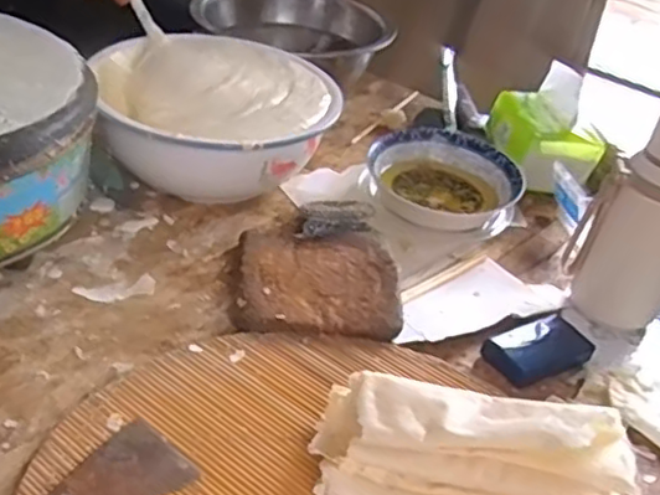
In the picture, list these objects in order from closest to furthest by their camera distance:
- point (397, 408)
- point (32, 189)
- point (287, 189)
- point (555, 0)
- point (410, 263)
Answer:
point (397, 408) → point (32, 189) → point (410, 263) → point (287, 189) → point (555, 0)

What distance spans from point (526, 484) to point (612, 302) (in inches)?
12.00

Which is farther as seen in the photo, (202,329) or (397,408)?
(202,329)

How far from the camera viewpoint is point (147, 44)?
0.871m

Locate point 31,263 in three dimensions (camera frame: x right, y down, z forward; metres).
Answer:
(-0.285, 0.015, 0.672)

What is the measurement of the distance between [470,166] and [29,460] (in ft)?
2.024

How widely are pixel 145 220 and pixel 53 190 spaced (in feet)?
0.442

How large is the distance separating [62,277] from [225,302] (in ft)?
0.510

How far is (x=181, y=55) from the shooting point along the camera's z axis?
2.776 ft

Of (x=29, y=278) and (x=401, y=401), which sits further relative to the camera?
(x=29, y=278)

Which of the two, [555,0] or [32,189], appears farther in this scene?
[555,0]

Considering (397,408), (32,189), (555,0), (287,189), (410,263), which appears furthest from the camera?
(555,0)

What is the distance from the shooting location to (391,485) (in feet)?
1.657

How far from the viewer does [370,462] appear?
0.504 meters

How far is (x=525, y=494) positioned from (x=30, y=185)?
0.459 metres

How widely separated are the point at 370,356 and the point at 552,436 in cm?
19.7

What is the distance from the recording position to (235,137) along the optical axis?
732 mm

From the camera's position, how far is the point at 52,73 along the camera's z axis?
682 millimetres

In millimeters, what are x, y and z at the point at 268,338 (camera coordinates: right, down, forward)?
(-55, 80, 641)

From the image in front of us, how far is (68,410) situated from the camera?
1.769ft

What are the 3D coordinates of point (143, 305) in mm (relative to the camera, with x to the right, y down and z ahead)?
(-172, 54, 660)

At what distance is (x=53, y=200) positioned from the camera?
654 millimetres

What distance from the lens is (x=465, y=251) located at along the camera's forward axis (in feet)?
2.685
